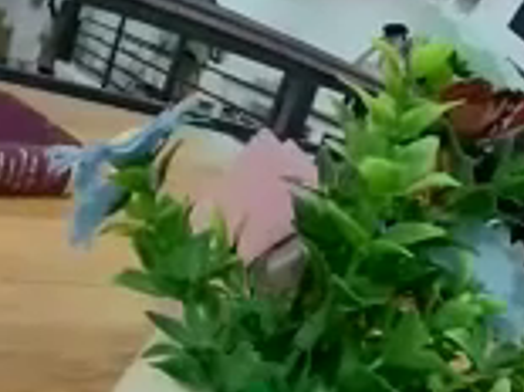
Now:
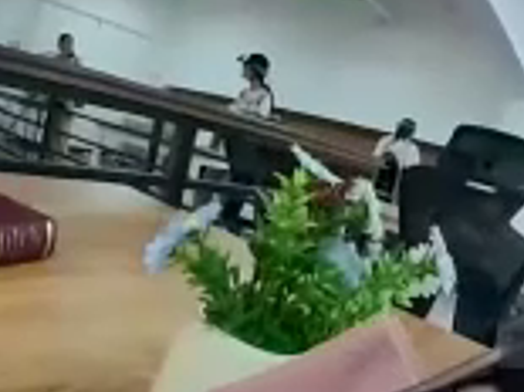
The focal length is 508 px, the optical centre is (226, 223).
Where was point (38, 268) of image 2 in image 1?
[58, 206]
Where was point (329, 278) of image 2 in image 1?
[456, 316]
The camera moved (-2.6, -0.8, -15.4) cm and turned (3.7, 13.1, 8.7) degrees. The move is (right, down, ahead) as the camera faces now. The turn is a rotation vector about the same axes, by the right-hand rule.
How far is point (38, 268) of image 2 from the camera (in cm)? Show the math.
Same point in image 1: (58, 206)
Lens distortion: too large to triangulate
Depth ≈ 48.8 cm
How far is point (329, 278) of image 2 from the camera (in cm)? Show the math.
Same point in image 1: (456, 316)
Lens distortion: too large to triangulate
Depth ≈ 27.5 cm
